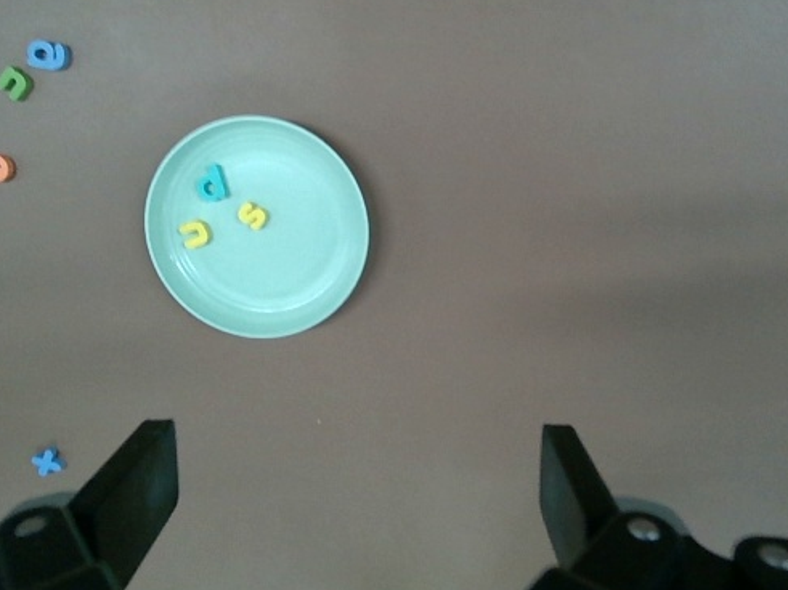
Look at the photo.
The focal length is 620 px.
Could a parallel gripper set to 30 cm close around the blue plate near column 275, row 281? yes
